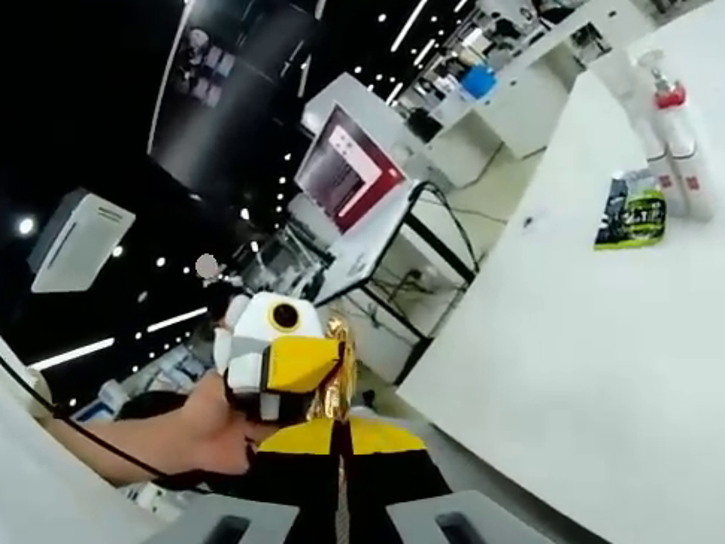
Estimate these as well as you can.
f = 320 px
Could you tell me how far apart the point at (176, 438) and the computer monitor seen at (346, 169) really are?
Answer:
0.64 metres
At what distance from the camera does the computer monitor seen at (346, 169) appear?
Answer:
0.71 metres
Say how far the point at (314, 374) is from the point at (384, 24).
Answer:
5.77 metres
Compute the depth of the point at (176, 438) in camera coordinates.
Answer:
0.22 metres
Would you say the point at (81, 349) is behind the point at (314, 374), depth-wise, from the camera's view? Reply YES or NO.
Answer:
YES
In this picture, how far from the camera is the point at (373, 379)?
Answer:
2.16 metres
